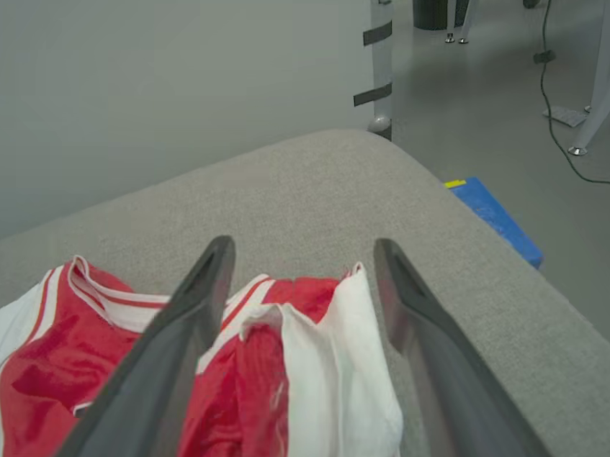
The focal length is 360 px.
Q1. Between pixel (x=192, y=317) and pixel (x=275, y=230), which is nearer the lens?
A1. Pixel (x=192, y=317).

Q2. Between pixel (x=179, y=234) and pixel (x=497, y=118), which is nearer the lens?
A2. Pixel (x=179, y=234).

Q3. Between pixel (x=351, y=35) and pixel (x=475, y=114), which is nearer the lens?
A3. Pixel (x=351, y=35).

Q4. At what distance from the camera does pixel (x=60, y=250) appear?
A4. 12.8 inches.

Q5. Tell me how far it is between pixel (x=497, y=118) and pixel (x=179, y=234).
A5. 41.0 inches.

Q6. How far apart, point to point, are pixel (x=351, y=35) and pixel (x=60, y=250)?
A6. 18.6 inches.

